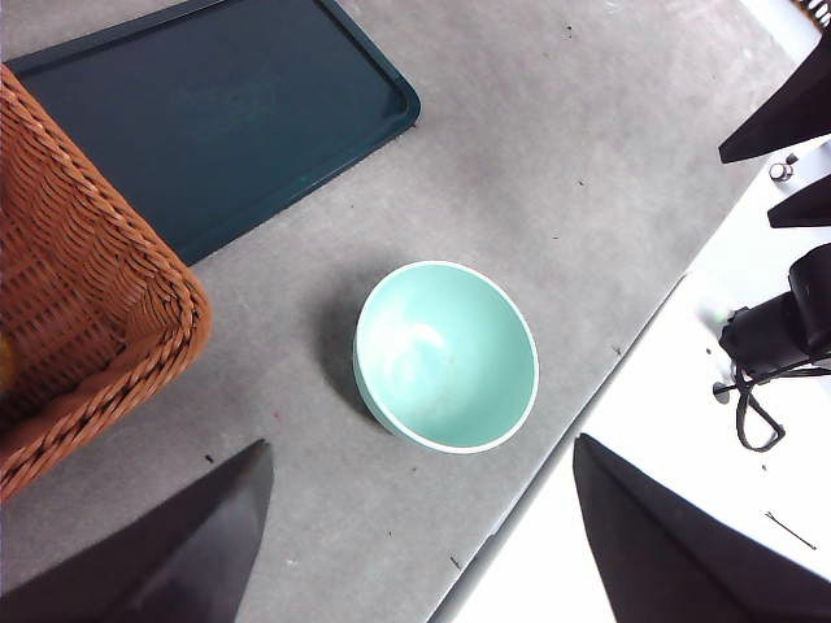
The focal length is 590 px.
Input: Are my finger tips less than 41 cm off from the mint-green bowl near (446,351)? Reply YES or NO.
Output: YES.
Input: Estimate how far from the lens the dark teal tray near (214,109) is. Report lengths in cm. No need to be exact. Just the number.
Output: 41
Input: Along the approach direction, how far is the wicker basket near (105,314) past the fingertips, in cm? No need to be exact. Just the number.
Output: 20
